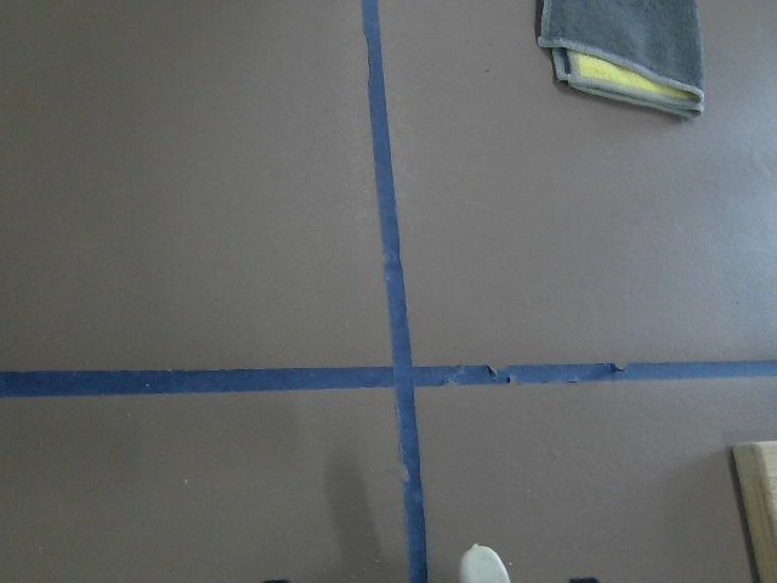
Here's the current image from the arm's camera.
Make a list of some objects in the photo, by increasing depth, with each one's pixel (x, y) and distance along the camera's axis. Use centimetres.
- wooden block: [755, 463]; 31.6 cm
- gray folded cloth: [644, 52]; 37.9 cm

